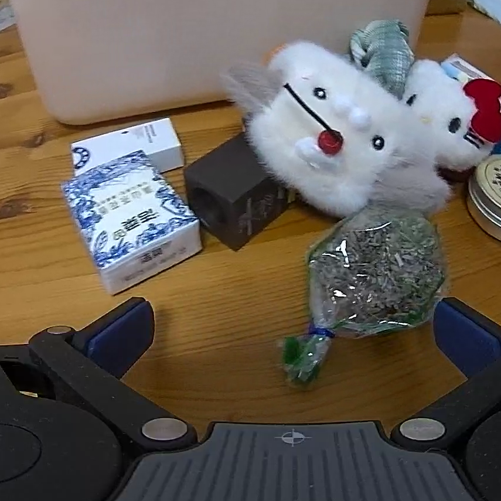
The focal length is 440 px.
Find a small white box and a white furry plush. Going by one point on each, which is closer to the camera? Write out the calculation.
Small white box: pixel (154, 137), depth ≈ 23.3 cm
White furry plush: pixel (382, 161), depth ≈ 18.4 cm
Comparison: 18.4 < 23.3
Answer: white furry plush
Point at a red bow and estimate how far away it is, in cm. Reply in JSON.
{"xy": [486, 92], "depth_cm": 21.2}
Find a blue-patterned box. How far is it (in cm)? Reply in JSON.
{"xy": [137, 227], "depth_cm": 17.6}
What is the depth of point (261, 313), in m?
0.176
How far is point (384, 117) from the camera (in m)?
0.183
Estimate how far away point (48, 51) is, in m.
0.211
